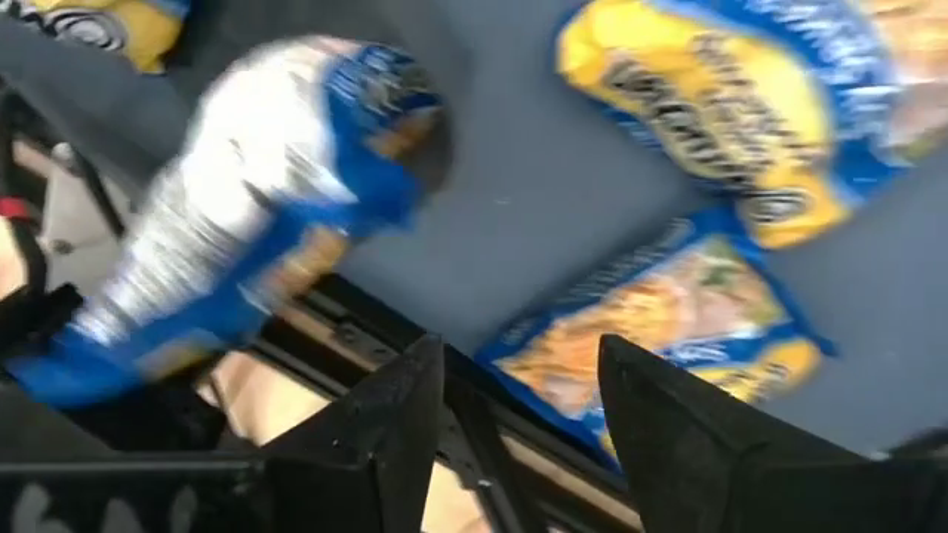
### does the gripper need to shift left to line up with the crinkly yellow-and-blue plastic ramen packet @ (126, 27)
yes

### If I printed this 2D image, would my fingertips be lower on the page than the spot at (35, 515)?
no

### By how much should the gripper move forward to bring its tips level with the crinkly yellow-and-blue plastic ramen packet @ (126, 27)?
about 3.6 in

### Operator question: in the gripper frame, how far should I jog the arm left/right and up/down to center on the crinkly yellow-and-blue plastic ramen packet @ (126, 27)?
left: 5.4 in and up: 3.1 in

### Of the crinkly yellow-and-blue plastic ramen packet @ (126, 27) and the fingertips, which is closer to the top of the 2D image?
the crinkly yellow-and-blue plastic ramen packet @ (126, 27)

